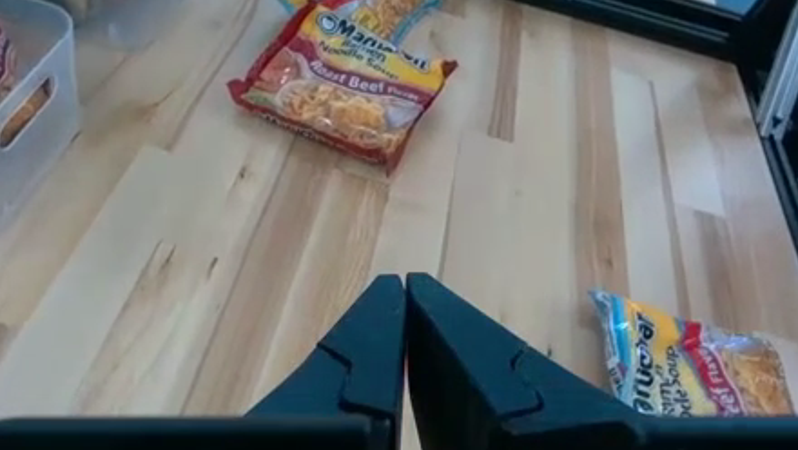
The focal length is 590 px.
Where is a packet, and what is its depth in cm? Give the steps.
Pixel: (690, 371)
Endpoints: (604, 346), (791, 399)
Apparent size = sqrt((791 - 604)**2 + (399 - 346)**2) = 194 px
Actual size ~ 10.7 cm
Depth = focal length * actual size / apparent size = 590 * 10.7 / 194 = 32.5 cm
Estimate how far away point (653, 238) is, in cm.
44.1
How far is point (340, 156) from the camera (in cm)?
44.0
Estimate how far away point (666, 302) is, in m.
0.404
